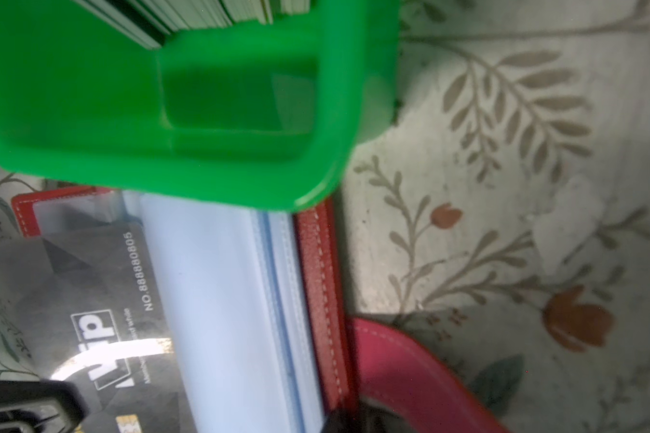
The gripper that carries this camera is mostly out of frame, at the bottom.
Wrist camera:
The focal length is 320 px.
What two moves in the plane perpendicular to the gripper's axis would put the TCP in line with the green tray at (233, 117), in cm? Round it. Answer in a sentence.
To center the green tray at (233, 117) on the tool axis, the gripper moves 3 cm left and 8 cm up.
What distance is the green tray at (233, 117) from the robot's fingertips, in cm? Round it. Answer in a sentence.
Measured at the fingertips, my distance to the green tray at (233, 117) is 9 cm.
